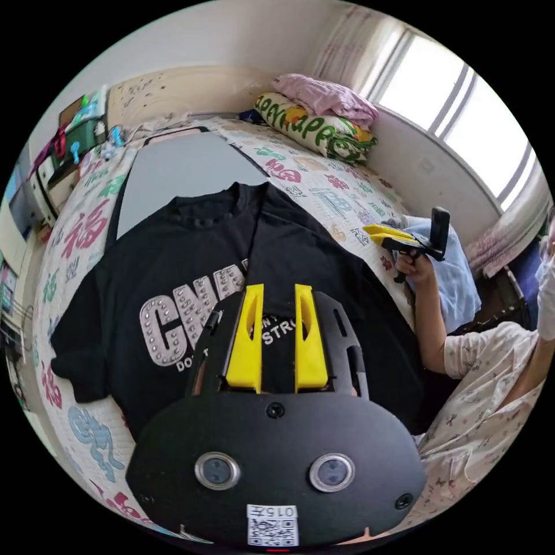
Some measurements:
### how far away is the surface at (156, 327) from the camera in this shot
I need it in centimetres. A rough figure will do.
28 cm

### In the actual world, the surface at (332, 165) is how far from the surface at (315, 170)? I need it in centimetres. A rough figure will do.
36 cm

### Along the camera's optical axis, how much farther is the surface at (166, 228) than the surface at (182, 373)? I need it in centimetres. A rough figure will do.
13 cm

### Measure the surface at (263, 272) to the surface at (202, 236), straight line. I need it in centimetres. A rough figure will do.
19 cm

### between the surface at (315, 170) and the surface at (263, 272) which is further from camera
The surface at (315, 170)

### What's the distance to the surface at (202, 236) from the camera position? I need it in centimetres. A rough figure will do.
40 cm

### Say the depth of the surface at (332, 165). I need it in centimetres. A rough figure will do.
105 cm

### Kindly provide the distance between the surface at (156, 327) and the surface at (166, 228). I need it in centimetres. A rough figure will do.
28 cm

